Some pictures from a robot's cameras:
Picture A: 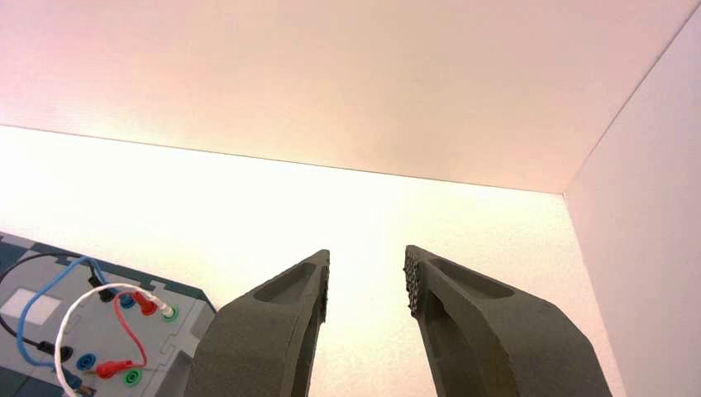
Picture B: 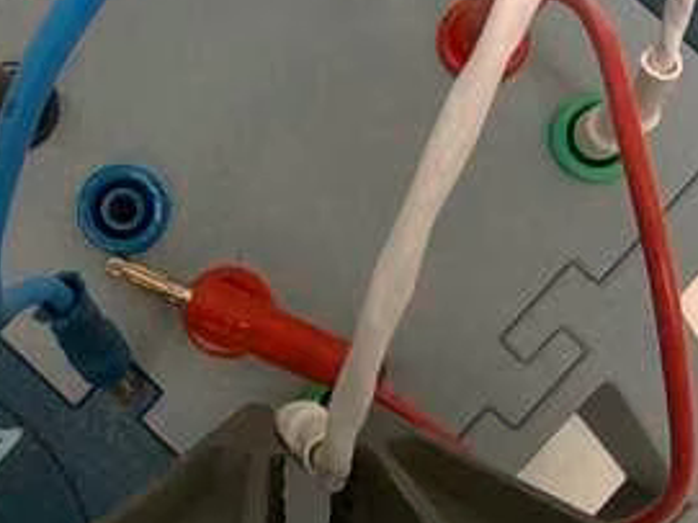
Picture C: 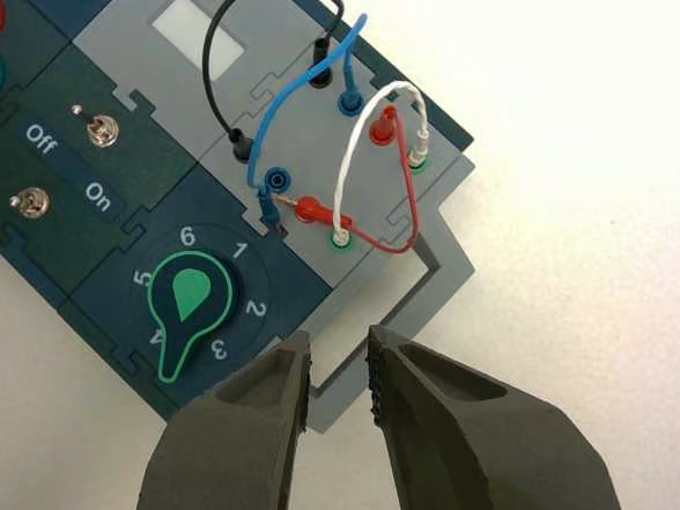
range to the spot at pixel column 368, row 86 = 26.4 centimetres
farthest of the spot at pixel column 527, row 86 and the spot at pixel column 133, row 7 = The spot at pixel column 527, row 86
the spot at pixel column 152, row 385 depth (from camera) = 24.9 centimetres
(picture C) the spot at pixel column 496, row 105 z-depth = 35.3 centimetres
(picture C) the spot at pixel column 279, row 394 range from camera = 9.2 centimetres
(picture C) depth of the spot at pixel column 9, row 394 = 33.3 centimetres
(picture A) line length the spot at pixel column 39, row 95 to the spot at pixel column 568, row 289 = 83.1 centimetres
